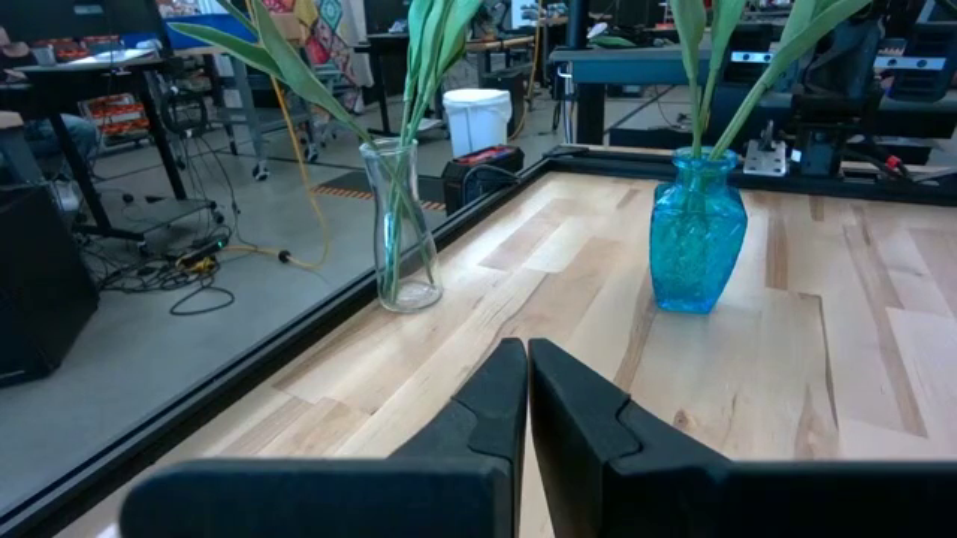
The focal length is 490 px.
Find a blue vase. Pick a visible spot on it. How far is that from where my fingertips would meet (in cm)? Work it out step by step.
Where the fingertips would meet: at (527, 358), depth ≈ 11.0 cm
Blue vase: at (699, 217), depth ≈ 35.8 cm
Ahead = object depth − fingertip depth = 35.8 − 11.0 = 24.8 cm
Right of the fingertips ≈ 15.0 cm
Down from the fingertips ≈ -6.1 cm
Straight-line distance = √(ahead² + right² + down²) = √(24.8² + 15.0² + (-6.1)²) = 29.6 cm
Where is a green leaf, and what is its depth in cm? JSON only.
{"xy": [250, 53], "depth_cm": 28.4}
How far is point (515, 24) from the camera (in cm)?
535.1
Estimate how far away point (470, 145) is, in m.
3.277
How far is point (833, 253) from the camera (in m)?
0.474
